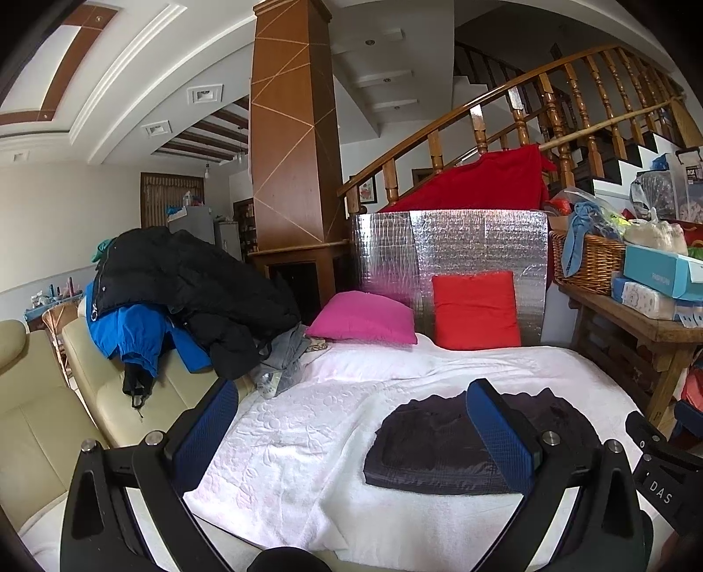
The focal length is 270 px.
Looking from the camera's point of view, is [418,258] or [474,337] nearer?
[474,337]

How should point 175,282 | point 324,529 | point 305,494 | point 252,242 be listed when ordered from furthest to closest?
point 252,242 → point 175,282 → point 305,494 → point 324,529

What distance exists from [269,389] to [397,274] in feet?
2.725

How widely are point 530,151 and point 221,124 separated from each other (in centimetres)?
385.2

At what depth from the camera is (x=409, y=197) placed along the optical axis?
4.064 ft

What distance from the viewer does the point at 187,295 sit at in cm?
65.7

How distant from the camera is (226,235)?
4.794m

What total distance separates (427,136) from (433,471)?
4.660ft

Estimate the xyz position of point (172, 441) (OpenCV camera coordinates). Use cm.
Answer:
(-6.0, 4.7, 6.8)

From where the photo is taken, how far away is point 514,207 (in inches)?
41.51

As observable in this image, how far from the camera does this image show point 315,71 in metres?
1.045

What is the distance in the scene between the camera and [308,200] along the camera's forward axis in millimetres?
1175

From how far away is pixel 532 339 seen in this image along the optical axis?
116.7 centimetres

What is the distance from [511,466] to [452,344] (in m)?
1.062

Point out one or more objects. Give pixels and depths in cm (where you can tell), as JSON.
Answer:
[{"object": "pink pillow", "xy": [364, 317], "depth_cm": 97.2}, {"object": "silver foil panel", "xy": [447, 251], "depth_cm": 124.0}, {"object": "red pillow", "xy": [475, 308], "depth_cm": 111.8}, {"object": "folded garment", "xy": [431, 445], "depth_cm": 45.9}, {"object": "cream sofa", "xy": [44, 417]}]

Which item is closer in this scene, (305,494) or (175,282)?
(305,494)

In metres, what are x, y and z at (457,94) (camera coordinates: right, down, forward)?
(1.606, -3.102, 2.920)

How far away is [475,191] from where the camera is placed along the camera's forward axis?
1.119 metres
